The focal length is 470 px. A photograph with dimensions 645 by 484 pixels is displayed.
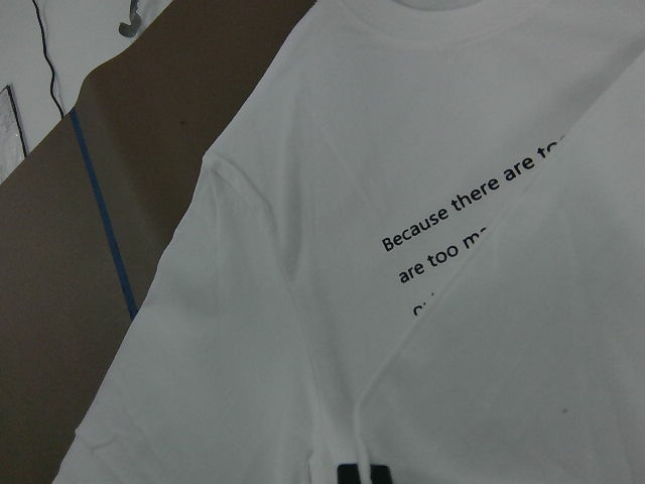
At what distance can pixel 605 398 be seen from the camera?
0.23 meters

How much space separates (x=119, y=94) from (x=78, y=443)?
1.074 feet

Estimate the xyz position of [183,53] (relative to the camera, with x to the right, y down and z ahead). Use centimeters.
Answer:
(-12.5, -16.6, 41.6)

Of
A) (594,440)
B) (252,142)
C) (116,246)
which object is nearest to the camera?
(594,440)

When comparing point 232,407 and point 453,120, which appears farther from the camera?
point 232,407

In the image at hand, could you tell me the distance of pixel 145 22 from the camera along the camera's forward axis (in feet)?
1.98

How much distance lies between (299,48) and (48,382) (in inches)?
15.33

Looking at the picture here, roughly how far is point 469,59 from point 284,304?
202mm

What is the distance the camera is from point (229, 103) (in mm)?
383

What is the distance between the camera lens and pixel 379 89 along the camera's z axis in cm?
31.7

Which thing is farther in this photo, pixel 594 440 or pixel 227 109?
pixel 227 109

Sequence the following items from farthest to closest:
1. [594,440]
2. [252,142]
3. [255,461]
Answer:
[252,142], [255,461], [594,440]

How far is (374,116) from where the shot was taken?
31.7 centimetres

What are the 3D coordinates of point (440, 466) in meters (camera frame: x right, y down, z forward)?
(0.057, 0.109, 0.225)

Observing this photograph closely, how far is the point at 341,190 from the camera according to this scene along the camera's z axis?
1.058ft

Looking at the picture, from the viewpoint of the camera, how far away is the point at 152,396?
38.3cm

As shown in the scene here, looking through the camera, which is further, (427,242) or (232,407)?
(232,407)

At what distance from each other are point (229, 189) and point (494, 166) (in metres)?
0.20

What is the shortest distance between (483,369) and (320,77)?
0.747ft

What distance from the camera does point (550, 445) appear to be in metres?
0.24

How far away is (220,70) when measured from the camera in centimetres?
39.2

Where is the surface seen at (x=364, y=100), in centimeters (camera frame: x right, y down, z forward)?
(2.8, -9.7, 32.2)

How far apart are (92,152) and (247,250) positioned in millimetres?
223
